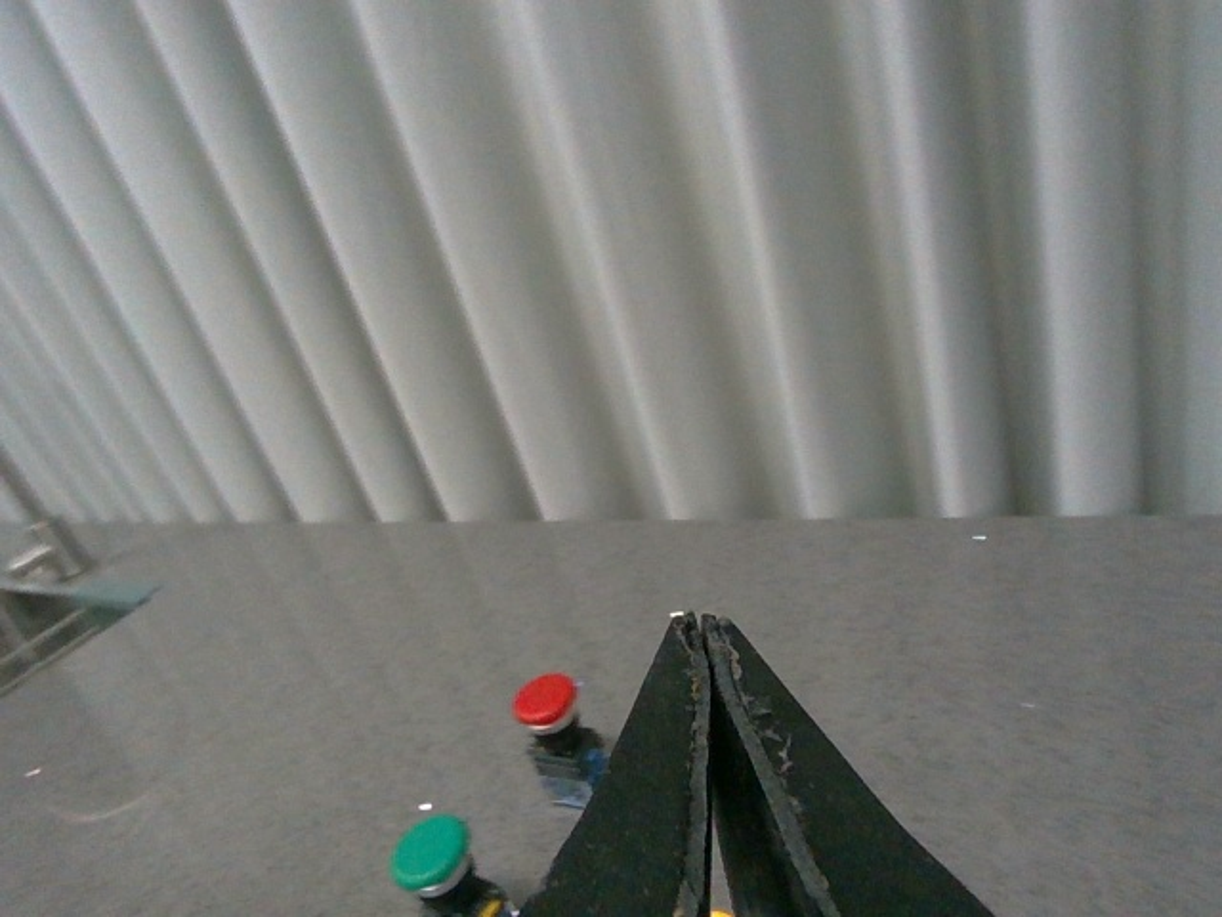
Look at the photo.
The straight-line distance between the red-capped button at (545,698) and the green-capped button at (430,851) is 0.103 metres.
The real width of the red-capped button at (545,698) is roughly 0.035 metres.
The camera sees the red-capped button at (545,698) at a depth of 0.415 metres.
